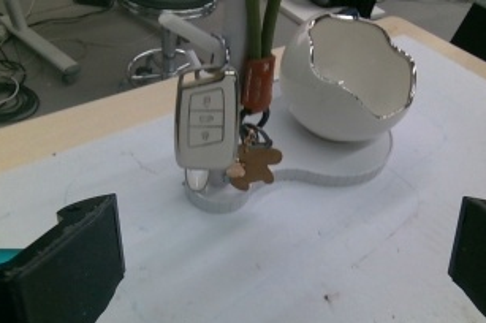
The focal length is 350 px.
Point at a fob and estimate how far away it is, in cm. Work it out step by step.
Location: (208, 98)
Edge pixels: (207, 76), (207, 168)
Size in the image = 168 - 76 = 92 px
Real size ~ 5.9 cm
Depth = focal length * real size / size in the image = 350 * 5.9 / 92 = 22.4 cm
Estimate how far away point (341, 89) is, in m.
0.29
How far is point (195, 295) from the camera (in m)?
0.25
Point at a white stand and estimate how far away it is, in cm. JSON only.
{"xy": [15, 24], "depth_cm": 145.3}
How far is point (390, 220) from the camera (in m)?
0.32
